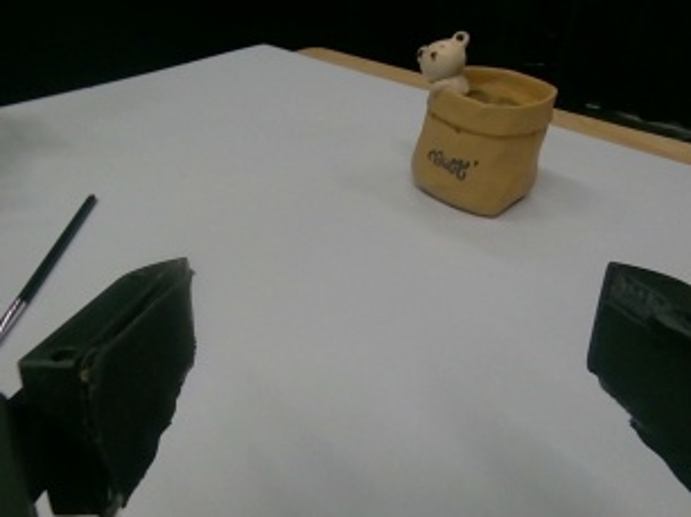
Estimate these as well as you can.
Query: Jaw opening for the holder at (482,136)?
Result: 0.076 m.
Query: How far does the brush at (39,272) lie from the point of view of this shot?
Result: 0.283 m.
